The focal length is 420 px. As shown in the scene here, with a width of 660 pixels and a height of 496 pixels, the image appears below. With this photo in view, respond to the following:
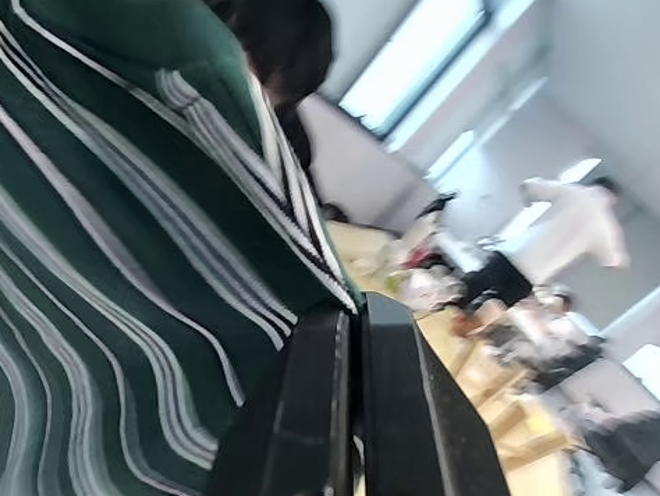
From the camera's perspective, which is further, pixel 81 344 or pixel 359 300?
pixel 81 344

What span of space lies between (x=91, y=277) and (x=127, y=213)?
2.1 centimetres

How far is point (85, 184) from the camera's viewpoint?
109mm

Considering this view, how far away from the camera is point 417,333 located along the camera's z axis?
0.073m

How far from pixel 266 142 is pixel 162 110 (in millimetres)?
26

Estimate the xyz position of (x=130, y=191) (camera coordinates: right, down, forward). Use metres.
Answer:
(-0.048, -0.013, 0.107)

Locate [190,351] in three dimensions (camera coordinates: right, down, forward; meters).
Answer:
(-0.037, 0.027, 0.110)

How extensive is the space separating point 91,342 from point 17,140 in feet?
0.180

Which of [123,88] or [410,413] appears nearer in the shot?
[410,413]

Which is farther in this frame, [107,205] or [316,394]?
[107,205]

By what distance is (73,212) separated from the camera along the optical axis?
0.111 m

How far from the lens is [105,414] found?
0.400 ft

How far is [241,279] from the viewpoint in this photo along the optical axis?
10.4cm

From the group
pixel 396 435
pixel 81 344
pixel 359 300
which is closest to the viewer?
pixel 396 435

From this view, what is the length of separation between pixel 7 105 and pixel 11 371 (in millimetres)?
84

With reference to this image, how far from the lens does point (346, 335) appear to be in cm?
7.5

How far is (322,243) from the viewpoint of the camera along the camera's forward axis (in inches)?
3.74

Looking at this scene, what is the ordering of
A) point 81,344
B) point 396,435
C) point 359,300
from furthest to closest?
1. point 81,344
2. point 359,300
3. point 396,435

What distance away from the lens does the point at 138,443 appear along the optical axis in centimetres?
11.8

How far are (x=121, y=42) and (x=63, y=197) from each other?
0.040 meters

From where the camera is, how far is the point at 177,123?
0.098 metres

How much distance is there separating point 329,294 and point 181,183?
0.043 meters

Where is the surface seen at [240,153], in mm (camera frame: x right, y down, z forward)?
(-19, -20, 95)
